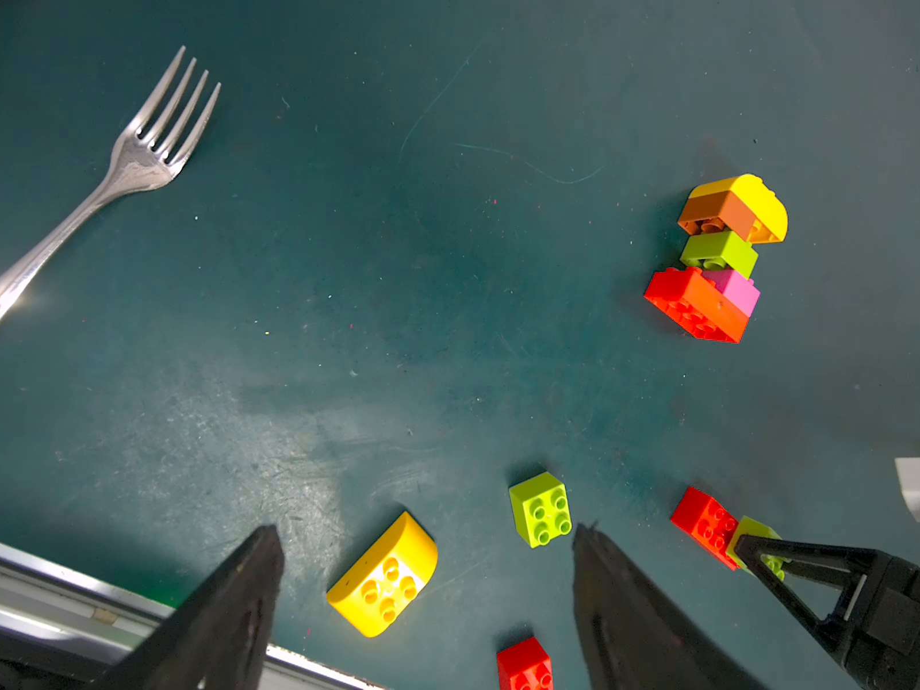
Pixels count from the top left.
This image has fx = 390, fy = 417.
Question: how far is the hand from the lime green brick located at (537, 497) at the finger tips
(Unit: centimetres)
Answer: 17 centimetres

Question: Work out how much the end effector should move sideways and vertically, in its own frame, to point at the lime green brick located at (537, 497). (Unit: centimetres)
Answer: right 7 centimetres, then down 11 centimetres

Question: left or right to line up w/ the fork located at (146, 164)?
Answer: left

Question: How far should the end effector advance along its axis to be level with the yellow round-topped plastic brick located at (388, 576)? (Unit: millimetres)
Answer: 73 millimetres

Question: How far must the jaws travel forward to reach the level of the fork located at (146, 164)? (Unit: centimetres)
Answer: 13 centimetres

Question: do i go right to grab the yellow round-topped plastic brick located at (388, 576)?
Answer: no

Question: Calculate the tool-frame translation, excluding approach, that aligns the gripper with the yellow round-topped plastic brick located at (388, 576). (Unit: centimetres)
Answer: left 2 centimetres, then down 12 centimetres

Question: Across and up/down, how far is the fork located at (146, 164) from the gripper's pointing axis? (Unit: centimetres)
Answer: left 13 centimetres, then up 7 centimetres

